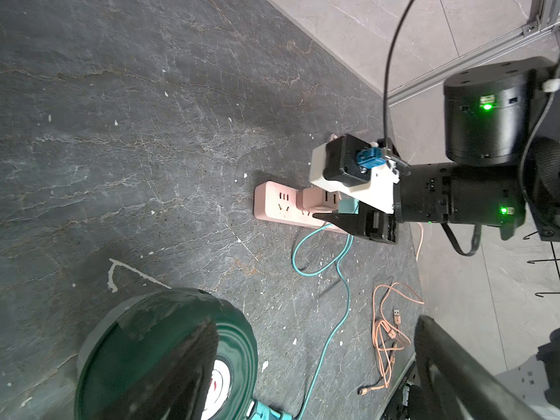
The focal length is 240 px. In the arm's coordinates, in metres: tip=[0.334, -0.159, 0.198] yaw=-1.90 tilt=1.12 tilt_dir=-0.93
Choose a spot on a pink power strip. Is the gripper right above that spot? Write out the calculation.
Pink power strip: pixel (275, 207)
Where the gripper would land: (224, 322)
Offset right in the image ~ 0.098 m
Offset up in the image ~ 0.112 m
Image right, in the arm's axes = (cos(yaw), sin(yaw)) = (cos(-1.90), sin(-1.90)) = (-0.323, -0.946)
Image up, in the arm's axes = (-sin(yaw), cos(yaw)) = (0.946, -0.323)
Move = offset right * image right + offset up * image up = 0.098 * (-0.323, -0.946) + 0.112 * (0.946, -0.323) = (0.074, -0.129) m
New position = tip + move = (0.334, -0.159) + (0.074, -0.129) = (0.408, -0.288) m
Distance to move = sqrt(0.074**2 + (-0.129)**2) = 0.149 m
Lined up (within 0.02 m)? 0.149 >= 0.02, so no
